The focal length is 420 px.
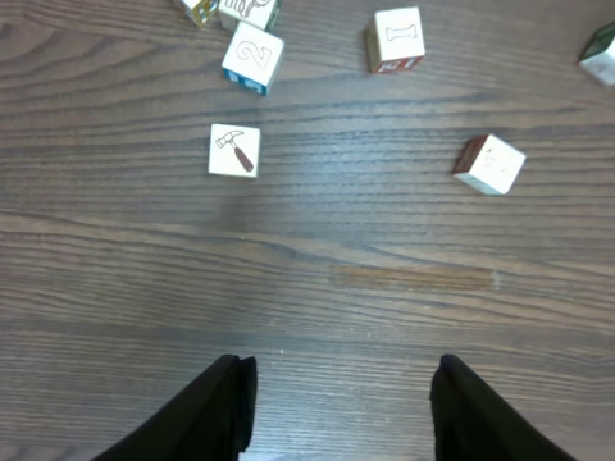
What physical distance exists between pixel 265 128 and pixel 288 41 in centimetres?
6.2

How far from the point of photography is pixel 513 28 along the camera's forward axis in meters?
0.30

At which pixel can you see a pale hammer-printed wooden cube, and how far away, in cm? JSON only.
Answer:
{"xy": [232, 151], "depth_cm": 26.2}

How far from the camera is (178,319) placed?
11.72 inches

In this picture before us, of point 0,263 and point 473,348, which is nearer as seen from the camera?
point 0,263

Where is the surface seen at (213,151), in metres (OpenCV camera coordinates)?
(-0.058, -0.049, 0.261)

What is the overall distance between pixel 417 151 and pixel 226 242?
152 mm

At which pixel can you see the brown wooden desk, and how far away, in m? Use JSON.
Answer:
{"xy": [364, 277], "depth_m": 0.304}

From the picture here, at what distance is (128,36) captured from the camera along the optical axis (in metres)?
0.28

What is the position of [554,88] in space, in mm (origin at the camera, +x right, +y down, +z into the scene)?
(186, -107, 303)

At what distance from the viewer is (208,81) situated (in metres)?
0.29

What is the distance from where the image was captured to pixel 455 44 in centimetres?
29.5

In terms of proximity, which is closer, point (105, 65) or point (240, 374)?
point (240, 374)

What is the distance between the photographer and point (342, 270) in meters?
0.30

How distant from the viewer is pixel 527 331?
31.7 centimetres

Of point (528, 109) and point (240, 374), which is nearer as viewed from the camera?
point (240, 374)

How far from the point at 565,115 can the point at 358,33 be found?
6.65 inches

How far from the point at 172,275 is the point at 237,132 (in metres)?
0.11

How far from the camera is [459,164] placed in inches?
11.71
